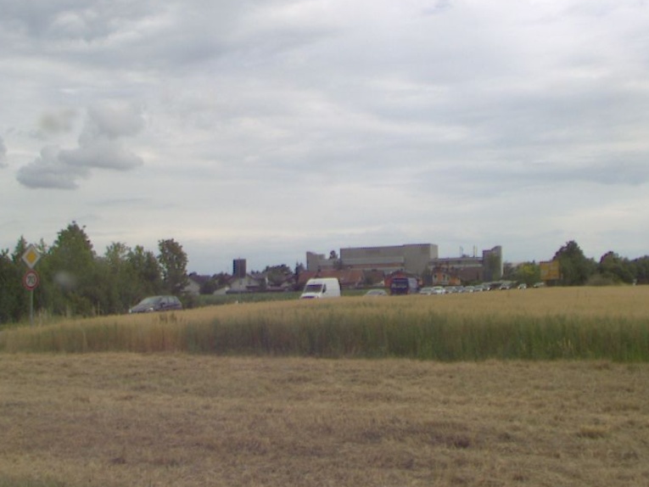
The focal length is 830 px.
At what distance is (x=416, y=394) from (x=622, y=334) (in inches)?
277

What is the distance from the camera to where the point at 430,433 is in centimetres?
924

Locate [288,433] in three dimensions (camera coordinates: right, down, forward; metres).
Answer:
(-0.41, 2.07, 9.37)

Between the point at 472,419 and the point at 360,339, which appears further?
the point at 360,339

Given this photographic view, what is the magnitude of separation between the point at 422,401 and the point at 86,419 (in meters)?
4.85

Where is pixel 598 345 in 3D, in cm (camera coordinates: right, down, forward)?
(582, 213, 1828)

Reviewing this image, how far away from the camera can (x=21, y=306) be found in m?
53.8

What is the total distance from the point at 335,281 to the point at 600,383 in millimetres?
64935

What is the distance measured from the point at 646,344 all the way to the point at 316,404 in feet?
28.3

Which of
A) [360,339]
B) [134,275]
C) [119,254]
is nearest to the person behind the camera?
[360,339]

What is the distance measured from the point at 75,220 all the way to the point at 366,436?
2250 inches

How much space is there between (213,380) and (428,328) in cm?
603

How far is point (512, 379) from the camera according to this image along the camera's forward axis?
14.1 m

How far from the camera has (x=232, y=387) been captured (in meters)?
13.9

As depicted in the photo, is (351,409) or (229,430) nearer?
(229,430)

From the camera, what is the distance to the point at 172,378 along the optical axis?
50.5 ft

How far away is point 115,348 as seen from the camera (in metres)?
20.9

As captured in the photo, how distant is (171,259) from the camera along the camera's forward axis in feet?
250

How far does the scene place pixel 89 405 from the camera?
1170 centimetres

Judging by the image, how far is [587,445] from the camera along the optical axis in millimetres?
8658

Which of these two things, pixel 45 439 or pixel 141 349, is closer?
pixel 45 439

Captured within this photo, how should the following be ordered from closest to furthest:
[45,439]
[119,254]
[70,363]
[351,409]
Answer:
[45,439] < [351,409] < [70,363] < [119,254]

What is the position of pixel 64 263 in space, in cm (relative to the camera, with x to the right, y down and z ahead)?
(-1952, 143, 6123)
